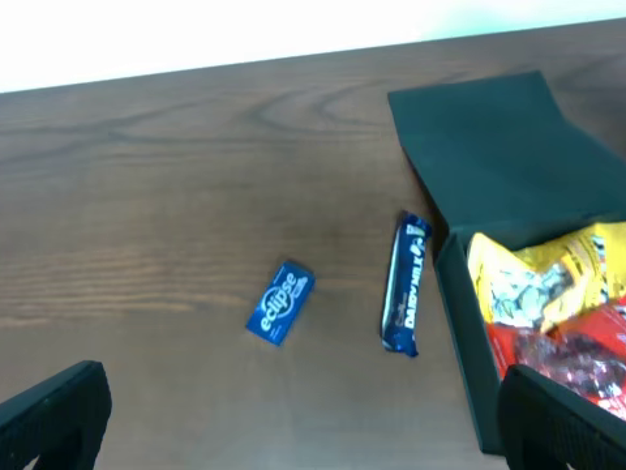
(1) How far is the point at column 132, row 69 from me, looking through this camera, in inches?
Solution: Around 23.8in.
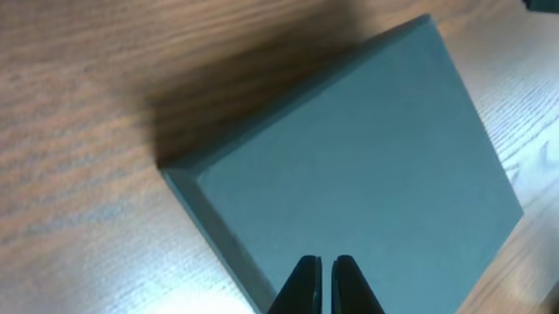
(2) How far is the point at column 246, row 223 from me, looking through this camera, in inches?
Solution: Around 8.2in.
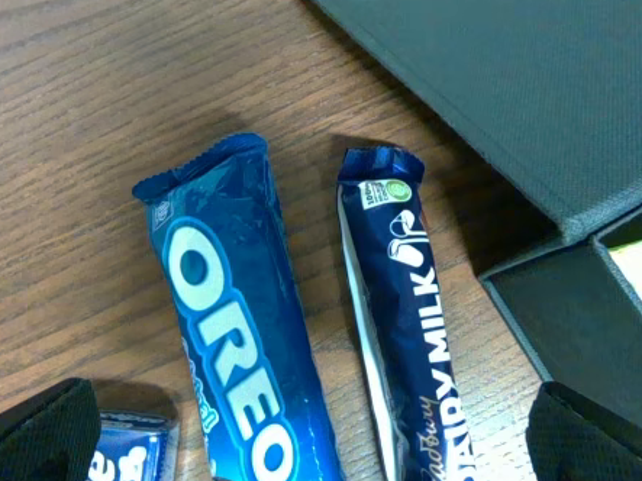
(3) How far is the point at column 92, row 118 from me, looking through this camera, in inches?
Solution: Around 8.1in.
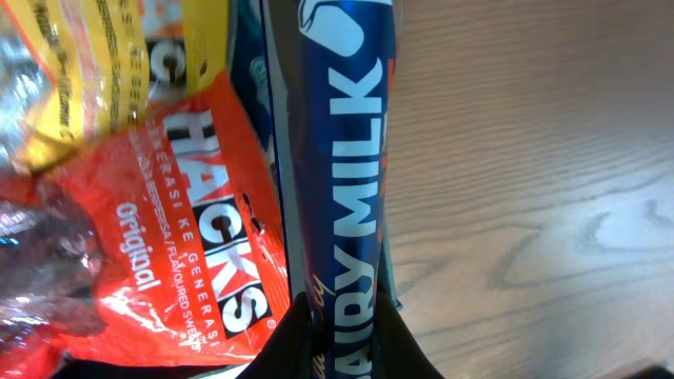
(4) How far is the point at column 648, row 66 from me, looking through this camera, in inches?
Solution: Around 10.8in.
